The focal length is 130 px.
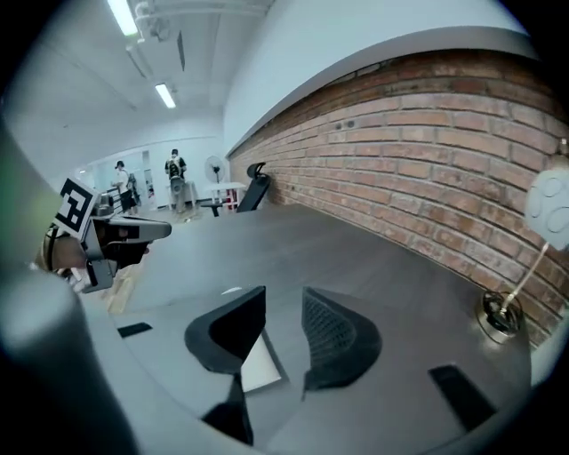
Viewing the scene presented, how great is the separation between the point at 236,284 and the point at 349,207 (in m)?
0.562

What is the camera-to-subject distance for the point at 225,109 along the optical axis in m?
2.792

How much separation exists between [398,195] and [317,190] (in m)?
0.441

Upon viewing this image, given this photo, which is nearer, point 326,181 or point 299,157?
point 326,181

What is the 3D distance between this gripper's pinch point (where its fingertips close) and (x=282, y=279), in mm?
201

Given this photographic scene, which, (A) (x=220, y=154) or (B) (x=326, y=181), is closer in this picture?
(B) (x=326, y=181)

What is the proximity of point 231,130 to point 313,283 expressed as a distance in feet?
9.689

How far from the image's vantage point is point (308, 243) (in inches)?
17.33

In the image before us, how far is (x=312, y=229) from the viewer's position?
21.08 inches

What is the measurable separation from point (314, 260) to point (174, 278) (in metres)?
0.370

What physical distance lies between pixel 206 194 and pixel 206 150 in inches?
55.35

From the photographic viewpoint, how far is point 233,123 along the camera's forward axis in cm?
197.1

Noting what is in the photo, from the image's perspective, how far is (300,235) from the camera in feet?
1.599

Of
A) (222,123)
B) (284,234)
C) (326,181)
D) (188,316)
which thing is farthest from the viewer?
(222,123)

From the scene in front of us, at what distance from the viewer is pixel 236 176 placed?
3123 mm

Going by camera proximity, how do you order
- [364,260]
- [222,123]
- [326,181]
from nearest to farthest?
[364,260]
[326,181]
[222,123]

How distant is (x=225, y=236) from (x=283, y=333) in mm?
392

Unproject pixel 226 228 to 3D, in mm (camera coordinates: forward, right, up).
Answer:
(544, -247, -19)

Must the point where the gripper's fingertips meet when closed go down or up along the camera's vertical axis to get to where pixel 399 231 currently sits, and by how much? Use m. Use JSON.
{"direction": "up", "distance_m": 0.027}

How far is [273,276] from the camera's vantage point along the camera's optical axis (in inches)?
11.88

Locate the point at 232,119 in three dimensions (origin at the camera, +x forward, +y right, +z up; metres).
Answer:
(2.039, -0.966, 1.958)

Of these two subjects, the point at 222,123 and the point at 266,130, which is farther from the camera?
the point at 222,123

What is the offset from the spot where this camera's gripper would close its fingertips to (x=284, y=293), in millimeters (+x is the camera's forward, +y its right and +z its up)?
(149, 8, -89)

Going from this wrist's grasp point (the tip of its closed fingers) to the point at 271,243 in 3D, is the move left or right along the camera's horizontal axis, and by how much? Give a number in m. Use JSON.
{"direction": "left", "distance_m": 0.035}

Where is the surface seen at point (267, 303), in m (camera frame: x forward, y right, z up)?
(0.234, -0.033, -0.151)

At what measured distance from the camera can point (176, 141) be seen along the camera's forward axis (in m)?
3.063

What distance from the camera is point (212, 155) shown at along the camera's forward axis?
3725mm
